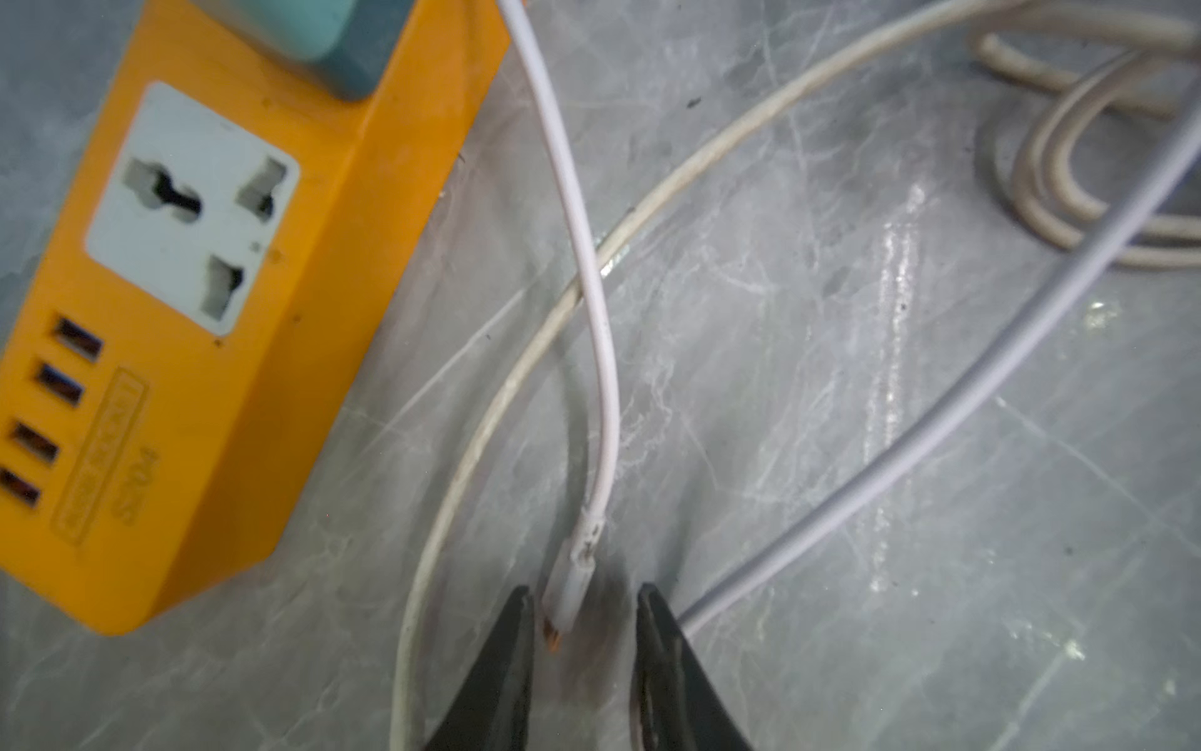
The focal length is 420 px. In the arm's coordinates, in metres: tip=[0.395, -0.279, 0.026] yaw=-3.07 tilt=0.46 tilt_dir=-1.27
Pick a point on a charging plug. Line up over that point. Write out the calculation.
Charging plug: at (570, 586)
Spot straight below the gripper: (590, 596)
Gap right in the picture ≈ -0.005 m
Gap up in the picture ≈ 0.003 m
Picture right, in the arm's axes = (cos(yaw), sin(yaw)) = (cos(-3.07), sin(-3.07)) = (-0.997, -0.072)
Picture up, in the arm's axes = (-sin(yaw), cos(yaw)) = (0.072, -0.997)
Move = gap right · picture right + gap up · picture up = -0.005 · (-0.997, -0.072) + 0.003 · (0.072, -0.997) = (0.005, -0.003) m
Target = tip + move = (0.395, -0.279) + (0.005, -0.003) = (0.400, -0.282) m
Distance to move = √(0.005² + (-0.003)²) = 0.006 m
Lined up before moving (within 0.02 m)? 0.006 < 0.02, so yes
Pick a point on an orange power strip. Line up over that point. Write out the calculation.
Orange power strip: at (196, 403)
Spot straight below the gripper: (590, 596)
Gap right in the picture ≈ -0.072 m
Gap up in the picture ≈ 0.045 m
Picture right, in the arm's axes = (cos(yaw), sin(yaw)) = (cos(-3.07), sin(-3.07)) = (-0.997, -0.072)
Picture up, in the arm's axes = (-sin(yaw), cos(yaw)) = (0.072, -0.997)
Move = gap right · picture right + gap up · picture up = -0.072 · (-0.997, -0.072) + 0.045 · (0.072, -0.997) = (0.075, -0.040) m
Target = tip + move = (0.395, -0.279) + (0.075, -0.040) = (0.470, -0.319) m
Distance to move = √(0.075² + (-0.040)²) = 0.085 m
Lined up before moving (within 0.02 m)? 0.085 ≥ 0.02, so no
